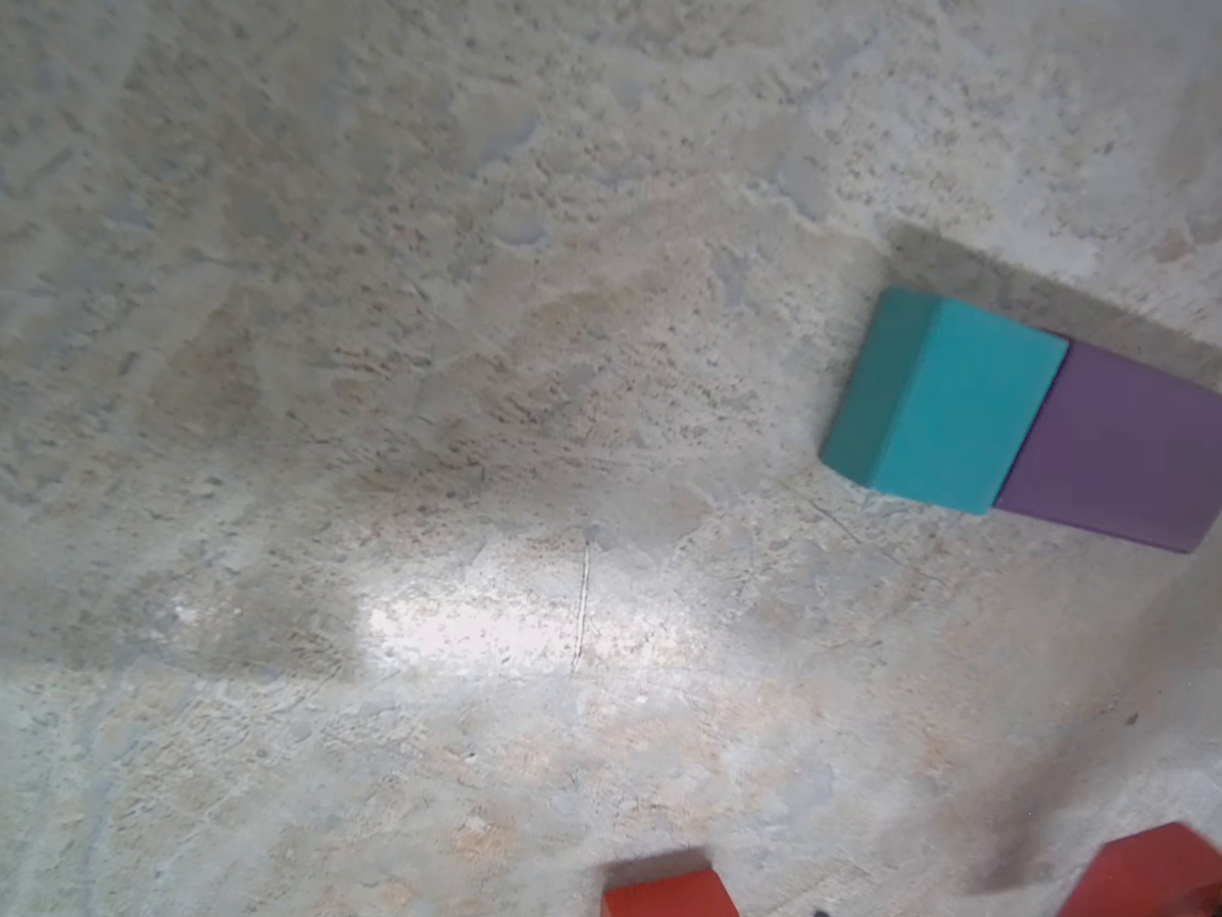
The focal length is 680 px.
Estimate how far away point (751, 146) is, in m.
0.102
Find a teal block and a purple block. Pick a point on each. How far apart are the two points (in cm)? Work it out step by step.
Teal block: at (951, 379), depth ≈ 11.0 cm
Purple block: at (1141, 446), depth ≈ 12.7 cm
Difference in the image plane ≈ 4.5 cm
Depth difference = 12.7 - 11.0 = 1.7 cm
Distance = √(difference in the image plane² + depth difference²) = √(4.5² + 1.7²) = 4.8 cm
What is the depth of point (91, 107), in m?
0.080
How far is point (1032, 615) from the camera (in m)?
0.160
